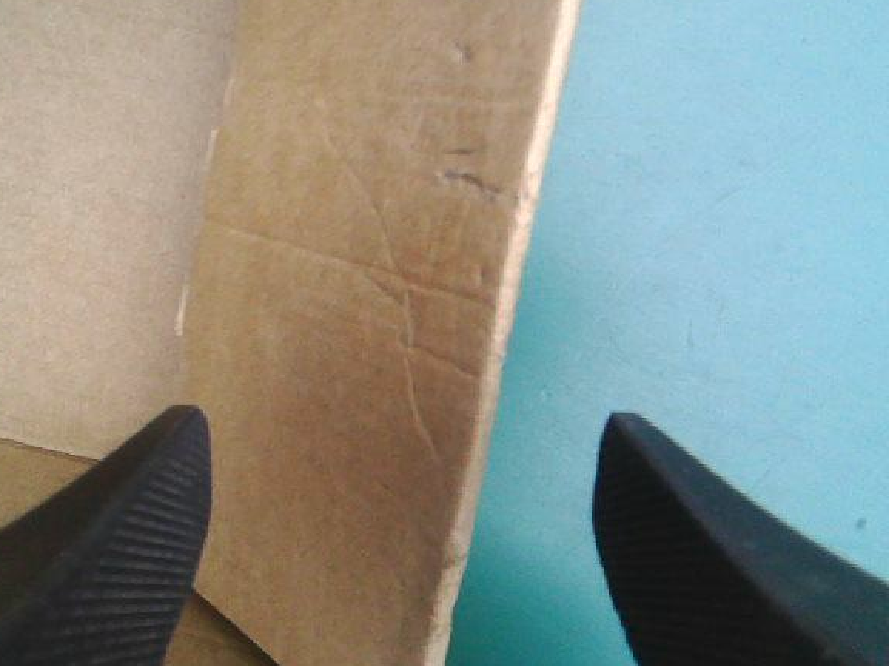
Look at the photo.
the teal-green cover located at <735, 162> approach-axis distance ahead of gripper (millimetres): 117
